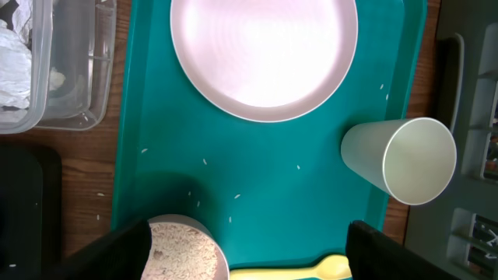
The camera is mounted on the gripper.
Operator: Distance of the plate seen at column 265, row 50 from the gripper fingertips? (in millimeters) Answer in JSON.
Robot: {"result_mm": 212}
